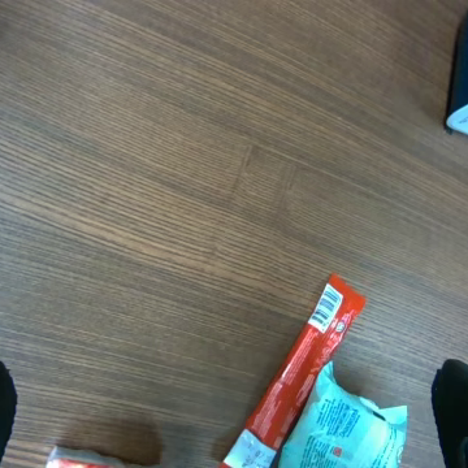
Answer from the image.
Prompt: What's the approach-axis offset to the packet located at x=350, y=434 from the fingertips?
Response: 116 millimeters.

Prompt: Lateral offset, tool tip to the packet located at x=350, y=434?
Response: Right: 80 millimeters.

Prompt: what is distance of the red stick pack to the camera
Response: 311 millimeters.

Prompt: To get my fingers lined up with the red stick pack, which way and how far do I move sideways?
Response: Right: 85 millimeters.

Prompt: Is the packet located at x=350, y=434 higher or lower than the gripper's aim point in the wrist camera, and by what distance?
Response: Down: 162 millimeters.

